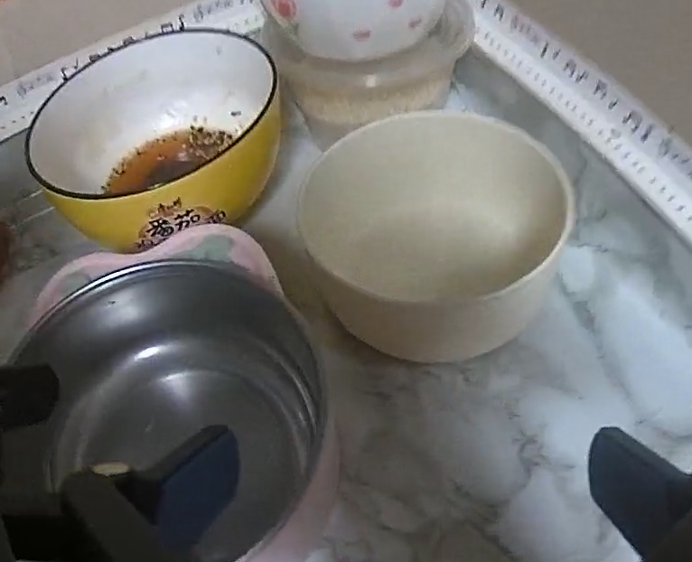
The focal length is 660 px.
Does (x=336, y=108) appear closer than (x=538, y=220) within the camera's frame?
No

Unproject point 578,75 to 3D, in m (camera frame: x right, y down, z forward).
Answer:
(0.109, -0.098, 0.297)

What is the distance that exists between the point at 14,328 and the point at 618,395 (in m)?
0.300

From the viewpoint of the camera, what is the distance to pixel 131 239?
294 millimetres

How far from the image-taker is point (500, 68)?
328mm

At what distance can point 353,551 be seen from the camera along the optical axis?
24.2 cm

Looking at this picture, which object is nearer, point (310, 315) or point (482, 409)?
point (482, 409)

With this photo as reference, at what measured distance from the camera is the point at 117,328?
0.252 m

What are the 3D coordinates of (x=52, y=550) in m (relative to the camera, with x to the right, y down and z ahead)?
(-0.042, 0.037, 0.083)

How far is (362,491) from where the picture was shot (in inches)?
10.09

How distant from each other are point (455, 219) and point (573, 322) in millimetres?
81

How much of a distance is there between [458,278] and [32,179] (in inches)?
10.32

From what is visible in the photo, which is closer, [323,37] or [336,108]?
[323,37]

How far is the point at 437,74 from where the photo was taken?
33.0 centimetres

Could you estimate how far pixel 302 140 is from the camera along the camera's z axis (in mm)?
386

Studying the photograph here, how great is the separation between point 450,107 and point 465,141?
0.242 feet

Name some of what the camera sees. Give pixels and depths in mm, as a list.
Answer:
- cream bowl (431, 225): 335 mm

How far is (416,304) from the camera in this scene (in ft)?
0.779
